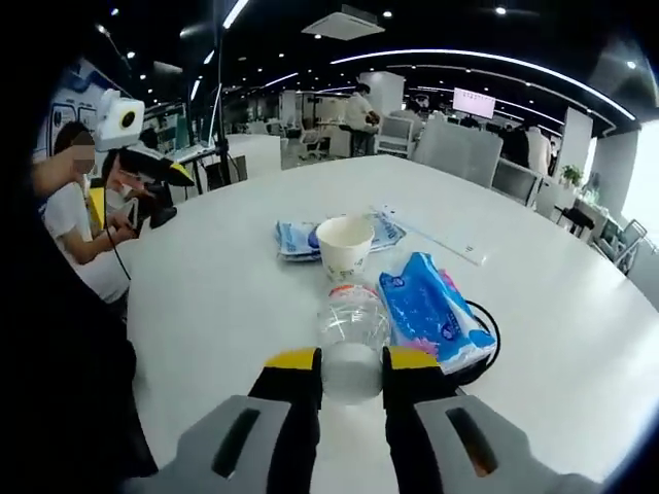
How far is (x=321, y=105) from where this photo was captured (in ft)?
15.50

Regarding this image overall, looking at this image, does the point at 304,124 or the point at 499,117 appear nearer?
the point at 499,117

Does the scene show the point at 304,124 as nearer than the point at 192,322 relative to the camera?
No

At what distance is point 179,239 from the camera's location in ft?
1.32

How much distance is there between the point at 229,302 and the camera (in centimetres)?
27.8

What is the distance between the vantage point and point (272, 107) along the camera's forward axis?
4.78 metres

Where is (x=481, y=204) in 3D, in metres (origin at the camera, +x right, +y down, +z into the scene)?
(0.472, -0.163, 0.643)

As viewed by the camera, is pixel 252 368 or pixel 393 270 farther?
pixel 393 270

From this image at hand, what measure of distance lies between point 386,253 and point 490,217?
0.42m

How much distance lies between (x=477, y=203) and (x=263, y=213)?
68.2 centimetres

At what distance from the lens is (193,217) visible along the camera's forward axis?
0.49 m

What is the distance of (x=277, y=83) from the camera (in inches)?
174.06

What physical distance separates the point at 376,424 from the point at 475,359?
11.9 cm

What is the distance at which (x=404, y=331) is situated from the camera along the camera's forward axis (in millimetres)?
208

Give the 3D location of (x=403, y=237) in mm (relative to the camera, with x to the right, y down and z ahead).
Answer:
(105, -25, 394)

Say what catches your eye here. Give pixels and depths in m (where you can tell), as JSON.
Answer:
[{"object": "cup", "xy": [345, 245]}, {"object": "seated person", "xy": [72, 221]}, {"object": "tissue pack", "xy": [299, 239], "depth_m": 0.387}, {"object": "table", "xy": [206, 309], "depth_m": 0.261}, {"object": "black ring", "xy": [498, 338]}, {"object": "blue wet-wipe pack", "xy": [430, 311], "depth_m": 0.210}]

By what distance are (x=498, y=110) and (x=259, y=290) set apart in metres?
6.00

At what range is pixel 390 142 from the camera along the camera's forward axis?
262.2 cm
